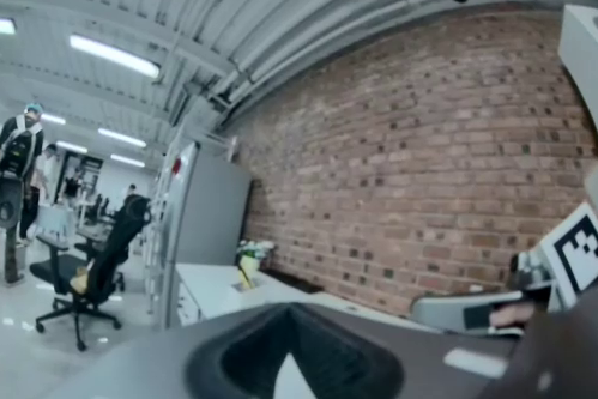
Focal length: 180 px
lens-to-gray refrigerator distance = 1.21 meters
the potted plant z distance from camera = 1.08 meters
